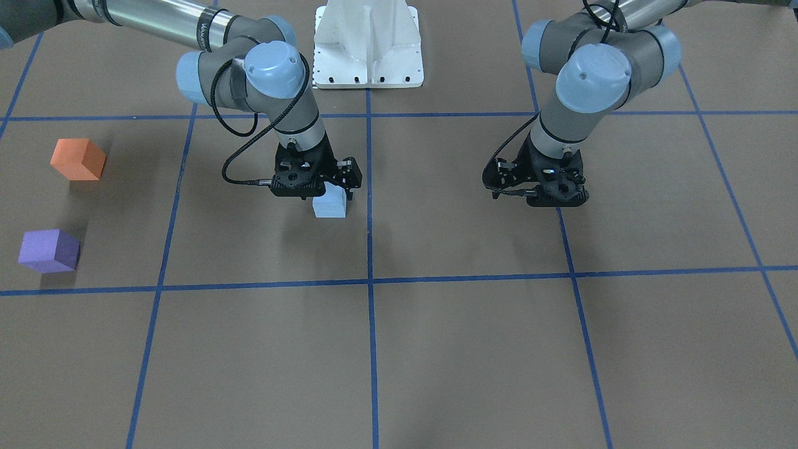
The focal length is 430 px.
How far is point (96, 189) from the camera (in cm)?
88.7
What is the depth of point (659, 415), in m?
0.757
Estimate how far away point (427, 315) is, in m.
0.812
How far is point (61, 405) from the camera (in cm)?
72.3
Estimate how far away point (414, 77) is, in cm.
103.0
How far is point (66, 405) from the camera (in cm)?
72.4
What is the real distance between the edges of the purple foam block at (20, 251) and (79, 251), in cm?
8.4
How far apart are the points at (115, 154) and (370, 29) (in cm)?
61.1
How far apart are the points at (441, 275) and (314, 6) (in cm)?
79.8
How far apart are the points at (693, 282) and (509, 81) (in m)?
0.604
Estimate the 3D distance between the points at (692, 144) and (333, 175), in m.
0.850
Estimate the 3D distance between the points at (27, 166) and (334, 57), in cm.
69.4
